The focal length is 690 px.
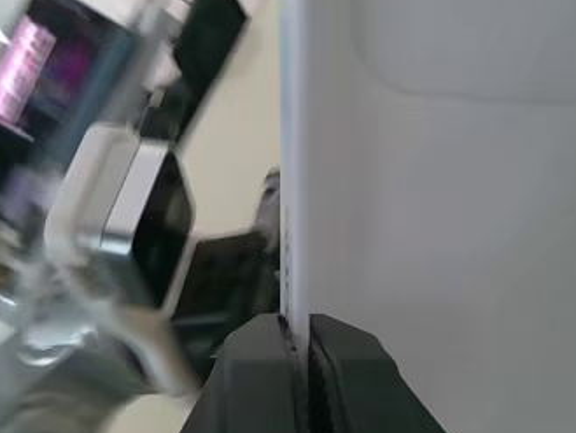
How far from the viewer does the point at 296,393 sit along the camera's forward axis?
75 millimetres

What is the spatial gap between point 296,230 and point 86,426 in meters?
0.205

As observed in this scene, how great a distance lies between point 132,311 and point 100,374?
0.230 feet

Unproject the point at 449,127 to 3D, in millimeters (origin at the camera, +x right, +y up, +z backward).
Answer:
(26, 14, -118)

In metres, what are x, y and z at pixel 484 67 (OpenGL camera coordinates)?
(0.033, 0.025, -0.122)

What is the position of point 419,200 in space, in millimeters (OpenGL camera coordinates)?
(21, 2, -114)

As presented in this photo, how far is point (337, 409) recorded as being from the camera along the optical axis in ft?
0.230

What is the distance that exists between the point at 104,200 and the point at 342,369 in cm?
12.1

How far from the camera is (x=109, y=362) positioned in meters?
0.250

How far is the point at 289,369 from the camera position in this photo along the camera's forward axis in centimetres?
7.6

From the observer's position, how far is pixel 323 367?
0.252ft

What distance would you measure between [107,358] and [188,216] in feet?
0.247

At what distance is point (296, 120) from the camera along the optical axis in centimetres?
9.4

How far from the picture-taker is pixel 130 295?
191 mm

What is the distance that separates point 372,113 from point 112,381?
0.182 meters

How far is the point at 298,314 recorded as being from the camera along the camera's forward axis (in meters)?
0.092

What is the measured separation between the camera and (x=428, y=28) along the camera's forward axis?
12.2 cm
